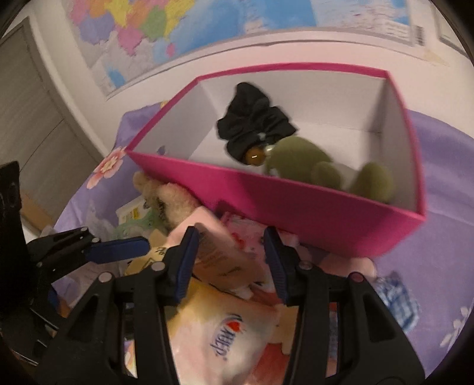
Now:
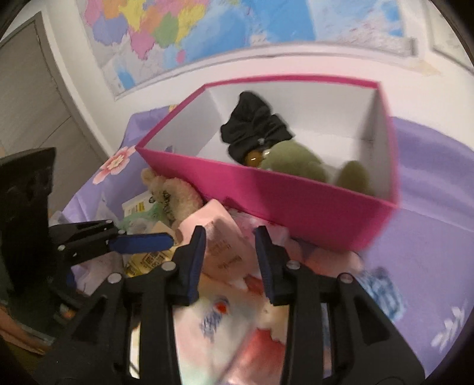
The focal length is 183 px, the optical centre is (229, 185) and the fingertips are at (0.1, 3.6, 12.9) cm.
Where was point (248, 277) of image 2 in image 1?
[252, 284]
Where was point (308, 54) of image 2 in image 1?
[308, 41]
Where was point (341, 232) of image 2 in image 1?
[357, 240]
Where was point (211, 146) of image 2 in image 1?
[207, 144]
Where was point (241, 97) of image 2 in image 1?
[238, 89]
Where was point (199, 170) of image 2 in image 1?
[195, 175]
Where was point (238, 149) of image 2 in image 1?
[237, 146]
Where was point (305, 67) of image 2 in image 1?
[305, 55]
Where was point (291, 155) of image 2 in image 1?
[297, 153]
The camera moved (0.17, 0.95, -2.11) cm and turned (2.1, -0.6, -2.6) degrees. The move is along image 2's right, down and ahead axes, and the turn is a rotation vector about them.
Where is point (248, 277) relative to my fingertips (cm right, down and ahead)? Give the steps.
Same point in image 1: (252, 284)
Lens distortion: too large to triangulate
Depth ~ 15.0 cm
Right of the camera ~ 1.7 cm
Down from the camera ~ 8.3 cm
Offset = (right, down, depth) - fingertips = (1.7, 8.3, 15.0) - (0.1, 3.6, 12.9) = (1.6, 4.7, 2.1) cm
Would closing now pinch that exact spot? no
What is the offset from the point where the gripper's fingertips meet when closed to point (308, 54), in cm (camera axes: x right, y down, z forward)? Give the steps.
Same point in image 1: (308, 41)
Lens distortion: too large to triangulate
Depth ~ 19.2 cm
Right of the camera ~ 11.3 cm
Down from the camera ~ -18.7 cm
Offset = (right, down, depth) - fingertips = (11.3, -18.7, 19.2) - (0.1, 3.6, 12.9) = (11.2, -22.3, 6.3) cm
Would closing now pinch that exact spot? no
